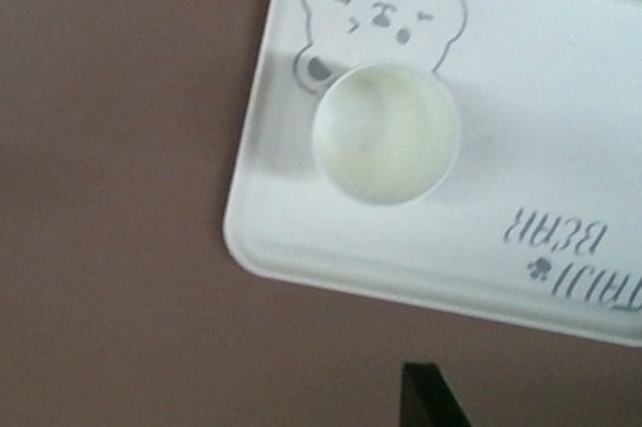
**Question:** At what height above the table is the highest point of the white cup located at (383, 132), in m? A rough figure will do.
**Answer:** 0.06 m

